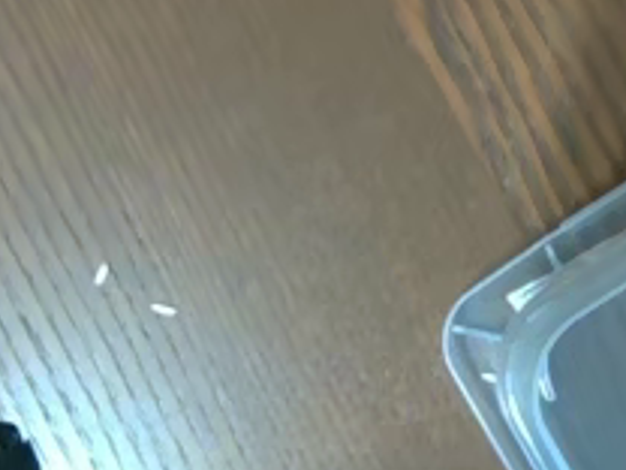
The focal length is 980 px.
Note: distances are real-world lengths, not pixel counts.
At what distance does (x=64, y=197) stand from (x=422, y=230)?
0.109 m

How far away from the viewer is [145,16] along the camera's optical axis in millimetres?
316

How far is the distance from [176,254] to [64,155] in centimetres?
4.6

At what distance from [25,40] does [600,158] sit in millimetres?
185

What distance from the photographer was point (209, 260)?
12.29 inches

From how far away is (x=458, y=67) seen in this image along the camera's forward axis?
1.022 ft

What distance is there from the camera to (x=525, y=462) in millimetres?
305

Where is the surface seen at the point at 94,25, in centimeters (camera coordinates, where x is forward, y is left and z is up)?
(31.6, 6.7, 6.6)

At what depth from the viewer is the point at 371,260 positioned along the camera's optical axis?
1.018ft

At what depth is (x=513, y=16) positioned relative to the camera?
1.022 ft

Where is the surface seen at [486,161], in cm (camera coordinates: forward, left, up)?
(31.0, -5.6, 2.4)

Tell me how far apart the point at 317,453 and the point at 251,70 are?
0.392 ft

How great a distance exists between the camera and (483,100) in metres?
0.311

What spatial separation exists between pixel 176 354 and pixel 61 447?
4.1 centimetres

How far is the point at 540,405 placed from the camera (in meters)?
0.303

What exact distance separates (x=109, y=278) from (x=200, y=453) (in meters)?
0.059

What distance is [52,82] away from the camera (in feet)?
1.037

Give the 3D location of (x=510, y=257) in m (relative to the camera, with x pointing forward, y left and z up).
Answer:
(0.308, -0.063, -0.007)
